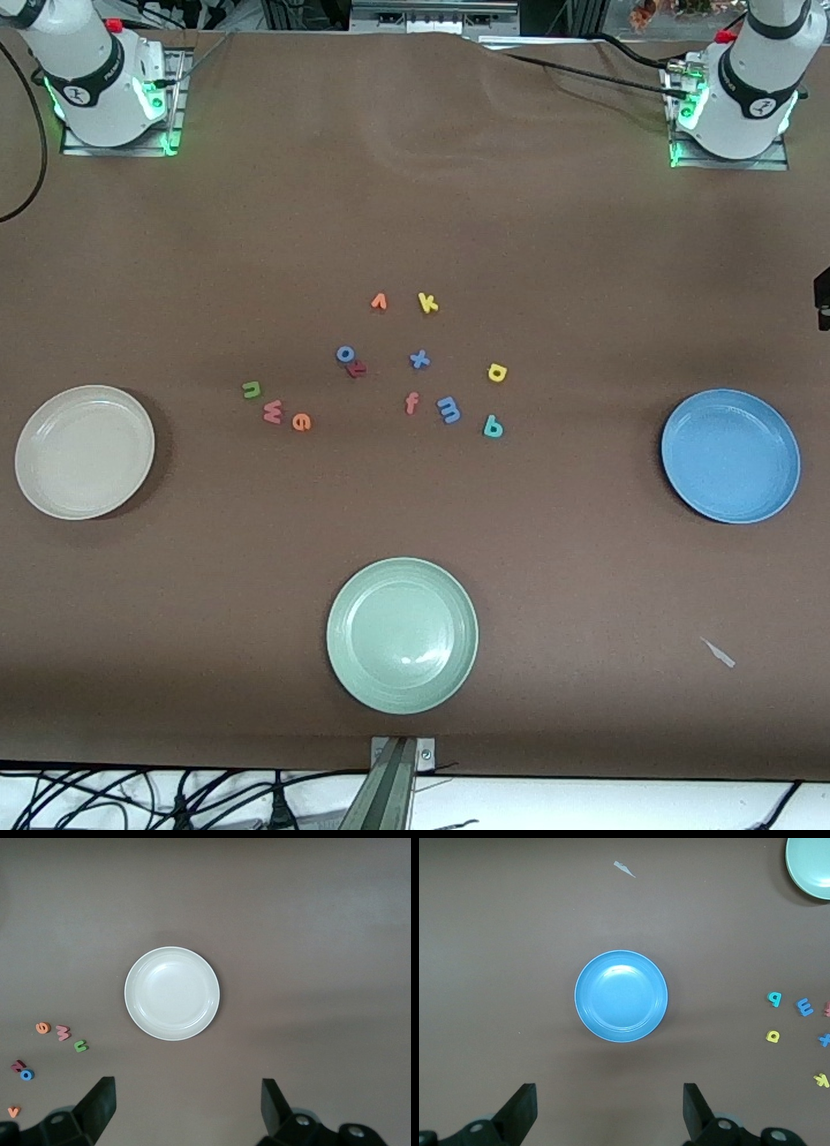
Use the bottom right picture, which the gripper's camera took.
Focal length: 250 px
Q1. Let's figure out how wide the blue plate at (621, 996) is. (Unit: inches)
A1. Somewhere near 7.9 inches.

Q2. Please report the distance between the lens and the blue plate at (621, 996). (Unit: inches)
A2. That's 21.7 inches.

